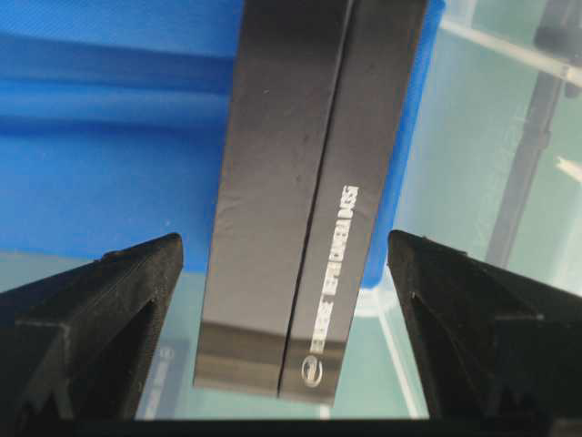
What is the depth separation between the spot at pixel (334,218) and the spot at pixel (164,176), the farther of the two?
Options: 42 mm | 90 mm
90 mm
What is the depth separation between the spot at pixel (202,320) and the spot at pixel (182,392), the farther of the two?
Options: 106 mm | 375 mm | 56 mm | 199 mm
106 mm
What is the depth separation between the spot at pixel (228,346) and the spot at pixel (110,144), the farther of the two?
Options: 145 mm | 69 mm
69 mm
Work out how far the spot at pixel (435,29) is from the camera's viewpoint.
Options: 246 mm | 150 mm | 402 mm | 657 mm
246 mm
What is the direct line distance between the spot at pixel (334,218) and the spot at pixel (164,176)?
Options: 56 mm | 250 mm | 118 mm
118 mm
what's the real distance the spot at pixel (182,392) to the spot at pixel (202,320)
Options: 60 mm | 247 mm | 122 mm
122 mm
